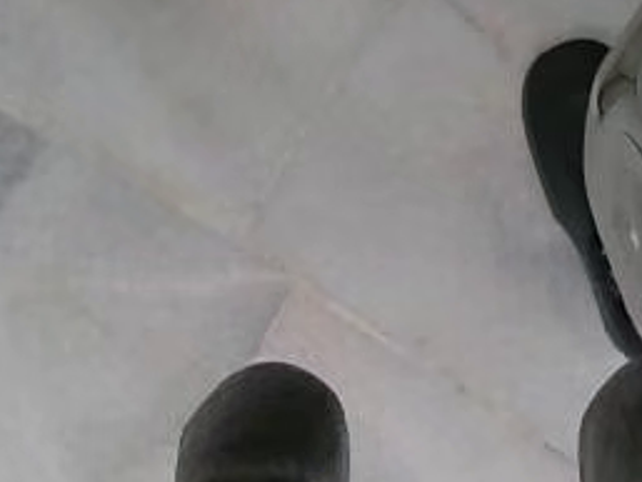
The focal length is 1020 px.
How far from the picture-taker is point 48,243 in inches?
24.36

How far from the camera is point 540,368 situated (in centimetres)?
58.2

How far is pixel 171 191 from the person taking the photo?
1.976 ft

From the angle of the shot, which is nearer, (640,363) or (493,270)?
(640,363)

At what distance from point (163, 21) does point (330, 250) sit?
156mm

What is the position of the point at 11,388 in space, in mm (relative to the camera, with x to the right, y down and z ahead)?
(-190, 92, 636)

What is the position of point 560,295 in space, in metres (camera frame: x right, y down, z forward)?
(0.137, 0.031, 0.575)

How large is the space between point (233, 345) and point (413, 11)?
216mm

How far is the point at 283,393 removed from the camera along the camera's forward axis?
0.095 m

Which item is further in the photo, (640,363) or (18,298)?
(18,298)

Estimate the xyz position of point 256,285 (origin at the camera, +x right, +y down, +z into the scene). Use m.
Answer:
(-0.037, 0.027, 0.602)

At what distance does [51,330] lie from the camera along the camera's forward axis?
2.055ft

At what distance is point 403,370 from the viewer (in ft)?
1.952

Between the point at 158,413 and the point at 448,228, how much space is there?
0.684 ft

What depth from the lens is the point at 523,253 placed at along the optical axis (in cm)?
57.4

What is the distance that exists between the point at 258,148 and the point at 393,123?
7.8 centimetres

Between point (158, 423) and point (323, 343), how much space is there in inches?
4.54

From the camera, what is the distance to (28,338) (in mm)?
629

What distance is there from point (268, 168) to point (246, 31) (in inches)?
2.96

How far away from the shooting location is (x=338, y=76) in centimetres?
57.8
